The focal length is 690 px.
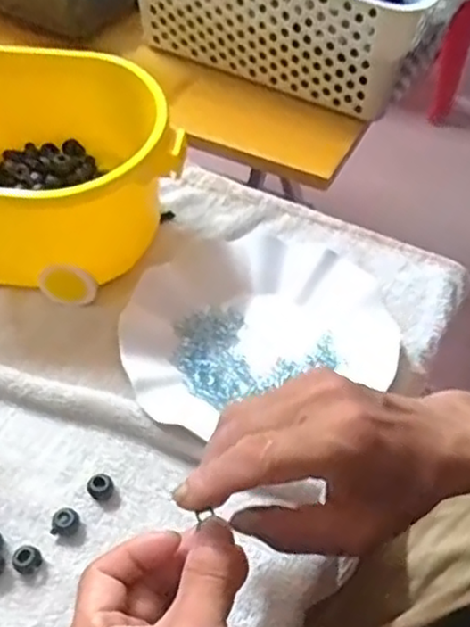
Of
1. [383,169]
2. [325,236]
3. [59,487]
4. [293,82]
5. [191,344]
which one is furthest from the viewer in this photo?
[383,169]

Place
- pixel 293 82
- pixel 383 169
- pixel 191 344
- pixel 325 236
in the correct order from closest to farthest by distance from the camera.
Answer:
pixel 191 344
pixel 325 236
pixel 293 82
pixel 383 169

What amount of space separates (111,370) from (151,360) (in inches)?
1.15

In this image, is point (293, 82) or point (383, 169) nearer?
point (293, 82)

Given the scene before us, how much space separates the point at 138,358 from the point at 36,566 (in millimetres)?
149

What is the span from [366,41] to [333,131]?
0.096 meters

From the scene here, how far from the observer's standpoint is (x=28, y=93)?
21.88 inches

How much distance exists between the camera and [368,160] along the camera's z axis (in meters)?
1.363

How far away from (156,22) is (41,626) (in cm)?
59.1

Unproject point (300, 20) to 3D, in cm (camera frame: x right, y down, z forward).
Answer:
(5.7, -24.9, 64.1)

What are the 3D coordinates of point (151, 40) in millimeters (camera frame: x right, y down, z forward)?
(-85, -271, 752)

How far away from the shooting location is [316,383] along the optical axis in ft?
1.042

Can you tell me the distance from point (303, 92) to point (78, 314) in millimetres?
339

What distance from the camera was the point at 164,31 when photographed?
736mm

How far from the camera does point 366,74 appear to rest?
646 millimetres

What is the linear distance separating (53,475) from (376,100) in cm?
45.0

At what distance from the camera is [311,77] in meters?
0.677

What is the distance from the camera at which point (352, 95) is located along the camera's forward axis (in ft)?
2.192

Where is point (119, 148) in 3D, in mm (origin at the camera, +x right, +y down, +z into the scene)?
(-91, -127, 573)

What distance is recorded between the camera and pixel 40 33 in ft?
2.618

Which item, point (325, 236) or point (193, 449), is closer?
point (193, 449)

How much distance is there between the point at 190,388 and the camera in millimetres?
454

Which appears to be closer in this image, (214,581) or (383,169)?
(214,581)
